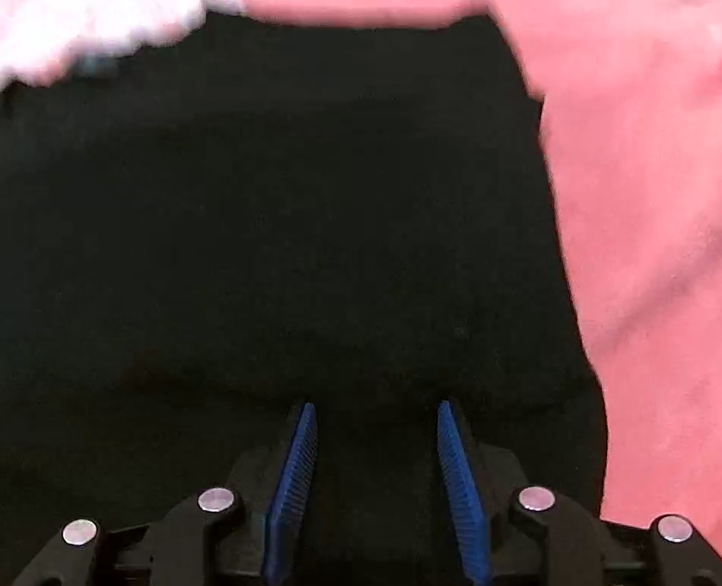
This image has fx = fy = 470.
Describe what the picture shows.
A gripper with two blue-padded fingers is over a black cloth lying on a pink fabric surface.
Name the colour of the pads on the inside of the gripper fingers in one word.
Blue
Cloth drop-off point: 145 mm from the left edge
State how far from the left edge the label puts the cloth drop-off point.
The label puts the drop-off point 145 mm from the left edge.
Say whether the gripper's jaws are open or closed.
The gripper's jaws are open.
What's the range from the camera to pixel (11, 115)?
approx. 208 mm
